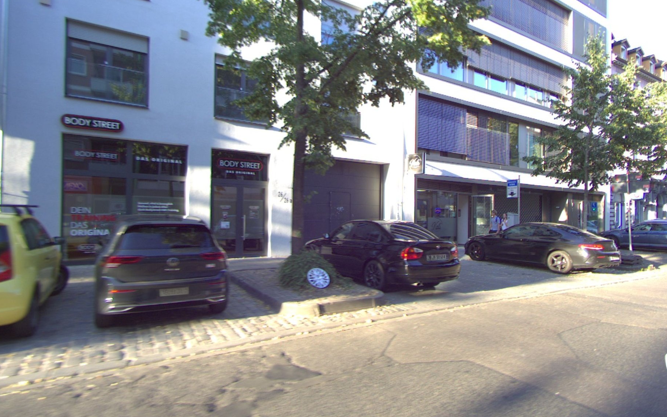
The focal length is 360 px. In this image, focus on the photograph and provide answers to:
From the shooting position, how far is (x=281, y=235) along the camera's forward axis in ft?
40.9

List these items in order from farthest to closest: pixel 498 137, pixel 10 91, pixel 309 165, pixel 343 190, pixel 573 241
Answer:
pixel 498 137, pixel 343 190, pixel 573 241, pixel 10 91, pixel 309 165

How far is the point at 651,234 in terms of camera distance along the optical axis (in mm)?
17147

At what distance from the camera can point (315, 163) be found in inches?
295

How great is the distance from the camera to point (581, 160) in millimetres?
13139

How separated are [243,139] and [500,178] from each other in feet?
44.0

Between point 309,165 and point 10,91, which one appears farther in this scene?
point 10,91

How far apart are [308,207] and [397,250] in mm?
7234

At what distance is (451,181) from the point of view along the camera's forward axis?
683 inches

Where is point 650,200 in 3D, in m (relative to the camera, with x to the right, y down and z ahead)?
(25.12, -0.61, 28.48)

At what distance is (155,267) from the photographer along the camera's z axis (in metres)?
4.67

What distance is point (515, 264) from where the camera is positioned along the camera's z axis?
37.8ft

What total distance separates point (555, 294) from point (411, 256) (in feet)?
9.71

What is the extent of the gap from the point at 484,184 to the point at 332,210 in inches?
385

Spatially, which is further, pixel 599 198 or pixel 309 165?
pixel 599 198

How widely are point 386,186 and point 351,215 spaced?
1.92m

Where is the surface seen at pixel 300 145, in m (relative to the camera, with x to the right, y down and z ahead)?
(-0.68, -1.22, 7.32)

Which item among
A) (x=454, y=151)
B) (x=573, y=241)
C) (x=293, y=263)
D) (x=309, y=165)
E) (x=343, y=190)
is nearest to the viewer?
(x=293, y=263)

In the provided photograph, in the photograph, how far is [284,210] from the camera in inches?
492

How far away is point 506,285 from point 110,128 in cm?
1081

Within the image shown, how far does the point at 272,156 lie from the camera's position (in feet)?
40.3

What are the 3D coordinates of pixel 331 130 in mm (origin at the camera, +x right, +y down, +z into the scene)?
(-46, -1736, 8324)

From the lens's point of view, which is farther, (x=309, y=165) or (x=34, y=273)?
(x=309, y=165)
